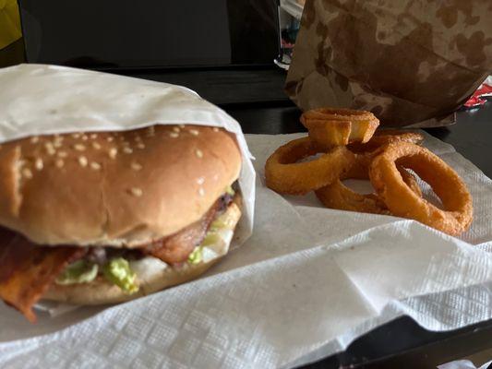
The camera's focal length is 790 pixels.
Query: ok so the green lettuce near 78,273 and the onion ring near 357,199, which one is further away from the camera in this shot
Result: The onion ring
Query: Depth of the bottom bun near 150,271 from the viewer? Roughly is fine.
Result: Approx. 36 cm
